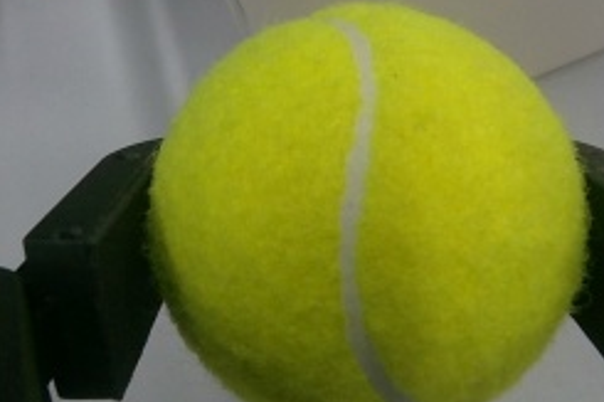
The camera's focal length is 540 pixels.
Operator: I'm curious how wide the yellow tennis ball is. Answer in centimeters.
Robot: 6.1 centimeters
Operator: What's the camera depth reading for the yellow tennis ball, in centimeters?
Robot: 6.5 centimeters
